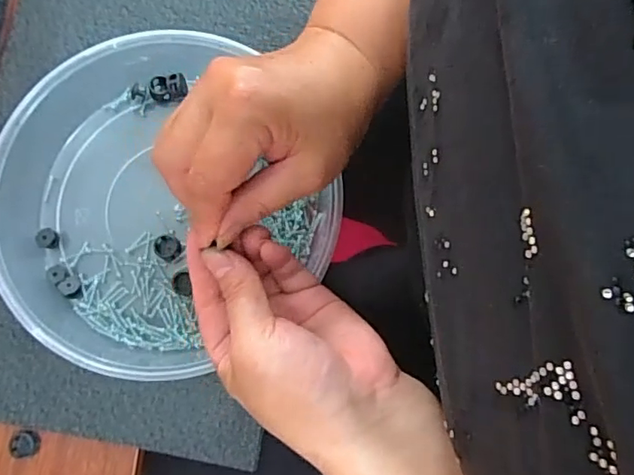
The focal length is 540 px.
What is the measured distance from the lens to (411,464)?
9.33 inches

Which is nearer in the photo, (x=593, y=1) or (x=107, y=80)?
(x=593, y=1)

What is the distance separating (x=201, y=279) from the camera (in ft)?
0.926

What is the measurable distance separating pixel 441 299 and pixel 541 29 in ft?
0.297

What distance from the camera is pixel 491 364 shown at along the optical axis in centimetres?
16.7

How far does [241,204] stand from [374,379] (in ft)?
0.342

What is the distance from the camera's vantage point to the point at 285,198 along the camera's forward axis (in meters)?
0.262

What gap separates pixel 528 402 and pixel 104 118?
363mm

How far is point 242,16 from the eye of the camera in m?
0.409

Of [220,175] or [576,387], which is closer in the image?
[576,387]

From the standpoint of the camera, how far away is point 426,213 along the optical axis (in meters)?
0.197

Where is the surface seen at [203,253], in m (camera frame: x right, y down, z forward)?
(-0.058, 0.008, 0.276)

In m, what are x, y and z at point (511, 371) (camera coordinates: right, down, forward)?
(0.057, 0.039, 0.159)

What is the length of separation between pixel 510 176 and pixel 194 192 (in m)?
0.142

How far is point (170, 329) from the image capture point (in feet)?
1.208

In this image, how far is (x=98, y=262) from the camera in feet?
1.252

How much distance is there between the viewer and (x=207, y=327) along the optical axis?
0.937 feet

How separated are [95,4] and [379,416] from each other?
14.83 inches

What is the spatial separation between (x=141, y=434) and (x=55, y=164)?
0.672ft

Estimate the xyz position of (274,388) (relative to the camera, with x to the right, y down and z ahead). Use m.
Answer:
(-0.019, 0.067, 0.242)

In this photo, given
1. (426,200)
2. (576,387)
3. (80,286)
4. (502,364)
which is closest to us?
(576,387)

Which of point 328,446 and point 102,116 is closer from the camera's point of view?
point 328,446

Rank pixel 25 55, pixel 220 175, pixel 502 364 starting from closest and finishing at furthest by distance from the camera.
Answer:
1. pixel 502 364
2. pixel 220 175
3. pixel 25 55
